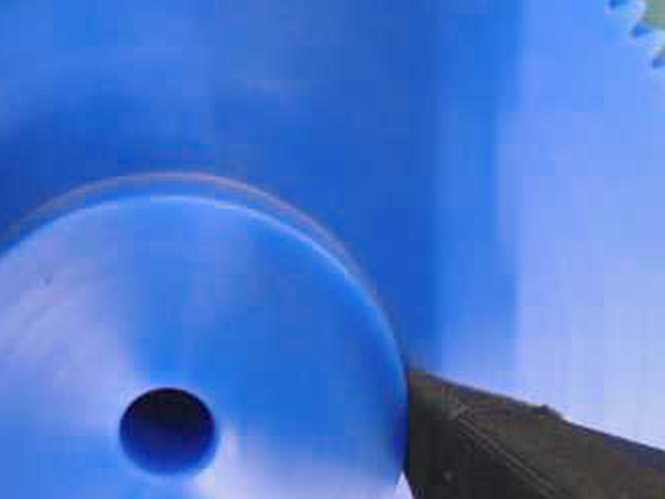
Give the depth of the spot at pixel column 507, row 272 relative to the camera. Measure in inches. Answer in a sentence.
The camera is 6.8 inches from the spot at pixel column 507, row 272.
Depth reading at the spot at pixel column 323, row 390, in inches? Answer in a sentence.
The camera is 6.4 inches from the spot at pixel column 323, row 390.
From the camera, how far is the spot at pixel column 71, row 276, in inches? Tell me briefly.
Estimated at 6.1 inches.
